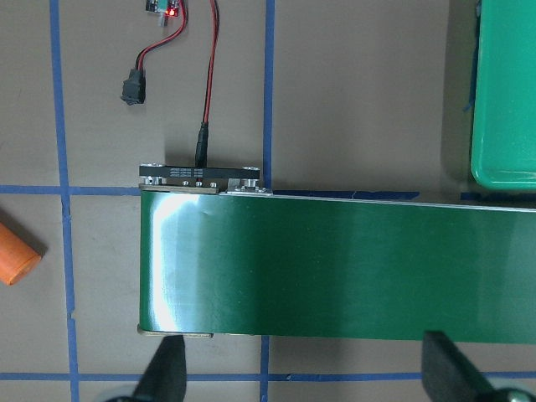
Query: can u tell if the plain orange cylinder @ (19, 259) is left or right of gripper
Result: Left.
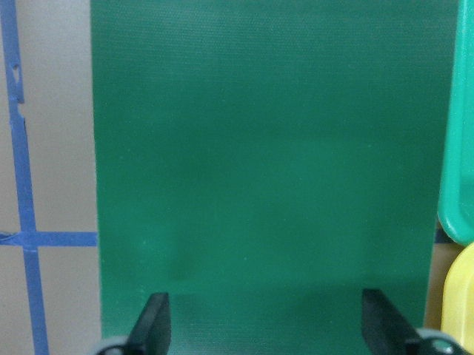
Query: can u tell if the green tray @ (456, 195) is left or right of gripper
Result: Right.
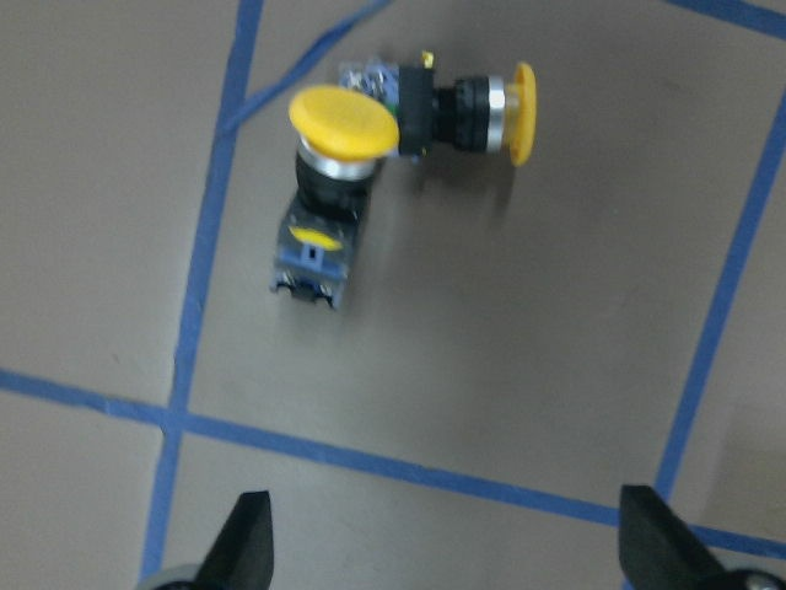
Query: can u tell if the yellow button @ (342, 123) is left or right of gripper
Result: Left.
